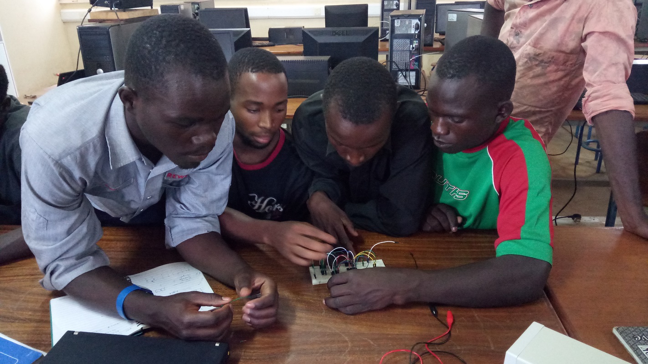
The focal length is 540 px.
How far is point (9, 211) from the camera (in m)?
1.680
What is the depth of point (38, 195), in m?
1.135
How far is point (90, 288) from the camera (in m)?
1.200
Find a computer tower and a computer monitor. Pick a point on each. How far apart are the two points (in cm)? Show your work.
Computer tower: pixel (406, 47), depth ≈ 294.8 cm
Computer monitor: pixel (341, 42), depth ≈ 276.3 cm
Gap across the image ≈ 36.2 cm
Depth gap = 294.8 - 276.3 = 18.5 cm
Total distance = √(gap across the image² + depth gap²) = √(36.2² + 18.5²) = 40.7 cm
